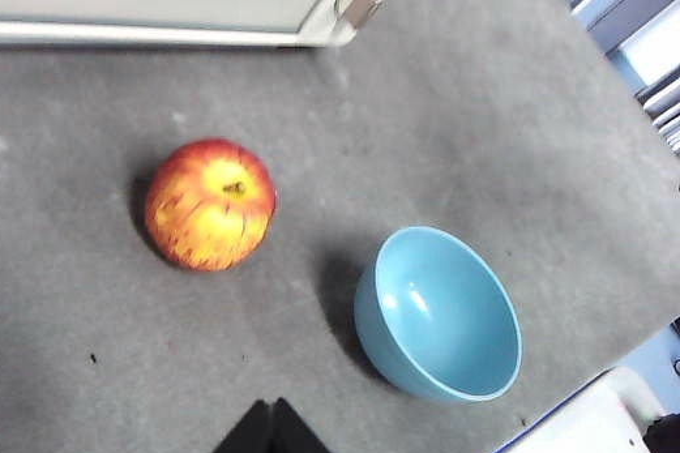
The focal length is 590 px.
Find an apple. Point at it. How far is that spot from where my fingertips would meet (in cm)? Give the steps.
Where the fingertips would meet: at (276, 414), depth ≈ 12.3 cm
Apple: at (212, 199), depth ≈ 32.3 cm
Ahead = object depth - fingertip depth = 32.3 - 12.3 = 20.0 cm
Right of the fingertips ≈ -3.4 cm
Down from the fingertips ≈ -6.9 cm
Distance = √(ahead² + right² + down²) = √(20.0² + (-3.4)² + (-6.9)²) = 21.4 cm
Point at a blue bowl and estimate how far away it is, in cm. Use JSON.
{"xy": [437, 329], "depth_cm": 43.6}
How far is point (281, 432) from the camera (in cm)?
10.4
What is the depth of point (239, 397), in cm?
34.3
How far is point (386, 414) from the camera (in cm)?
39.0
